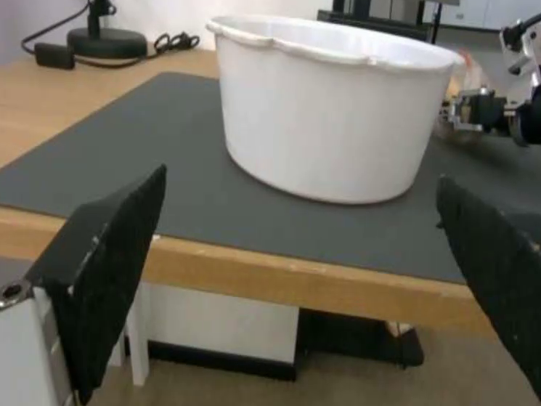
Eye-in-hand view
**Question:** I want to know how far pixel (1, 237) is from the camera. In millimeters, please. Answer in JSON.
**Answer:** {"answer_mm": 258}

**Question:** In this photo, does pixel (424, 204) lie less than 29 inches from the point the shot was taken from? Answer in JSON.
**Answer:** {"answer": true}

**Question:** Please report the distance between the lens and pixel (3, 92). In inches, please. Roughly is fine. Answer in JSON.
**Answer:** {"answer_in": 17}

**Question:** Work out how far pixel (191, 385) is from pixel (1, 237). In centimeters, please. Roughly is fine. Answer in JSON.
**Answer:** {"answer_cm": 96}

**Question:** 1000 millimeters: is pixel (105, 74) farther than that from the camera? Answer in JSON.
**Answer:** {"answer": false}

